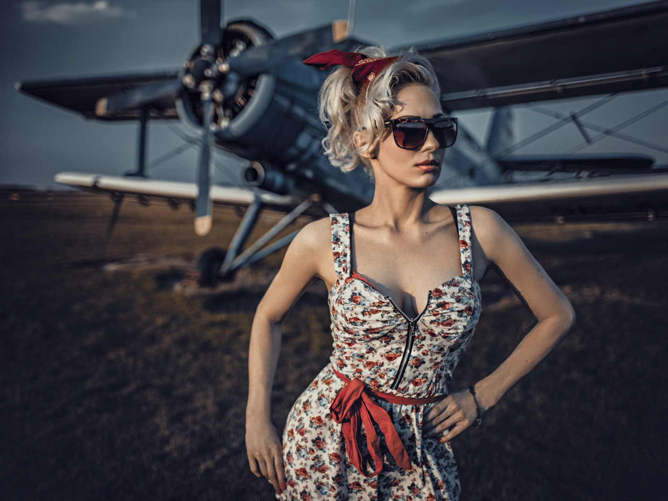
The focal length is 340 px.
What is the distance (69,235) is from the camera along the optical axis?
1279cm

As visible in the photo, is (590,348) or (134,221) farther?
(134,221)

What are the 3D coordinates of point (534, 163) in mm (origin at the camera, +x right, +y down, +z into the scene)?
(4691, -2030, 7824)

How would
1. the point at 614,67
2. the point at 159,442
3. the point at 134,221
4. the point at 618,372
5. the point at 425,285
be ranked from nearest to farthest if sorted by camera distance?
the point at 425,285, the point at 159,442, the point at 618,372, the point at 614,67, the point at 134,221

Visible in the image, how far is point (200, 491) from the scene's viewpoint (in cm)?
179

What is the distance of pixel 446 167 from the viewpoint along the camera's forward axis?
17.6ft

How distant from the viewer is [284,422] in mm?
2311

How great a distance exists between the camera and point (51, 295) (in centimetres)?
528

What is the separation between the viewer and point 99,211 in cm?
2701

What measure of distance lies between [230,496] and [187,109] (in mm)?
3537

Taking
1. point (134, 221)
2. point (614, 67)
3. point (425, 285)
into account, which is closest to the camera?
point (425, 285)

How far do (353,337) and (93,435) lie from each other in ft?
7.71

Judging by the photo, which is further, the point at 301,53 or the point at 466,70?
the point at 466,70

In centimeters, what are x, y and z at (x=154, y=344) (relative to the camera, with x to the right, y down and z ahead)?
(-186, 97, 358)

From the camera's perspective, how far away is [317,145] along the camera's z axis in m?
3.98

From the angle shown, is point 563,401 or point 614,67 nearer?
point 563,401

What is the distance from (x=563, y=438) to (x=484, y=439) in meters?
0.49

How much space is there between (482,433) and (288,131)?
3208mm

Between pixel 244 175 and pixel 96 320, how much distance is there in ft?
8.46

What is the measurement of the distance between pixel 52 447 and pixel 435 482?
7.91 feet

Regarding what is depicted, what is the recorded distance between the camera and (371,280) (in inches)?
32.6

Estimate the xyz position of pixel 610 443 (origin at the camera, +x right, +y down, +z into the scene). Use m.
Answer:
(1.71, 1.19, 2.06)

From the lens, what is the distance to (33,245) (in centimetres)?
1012
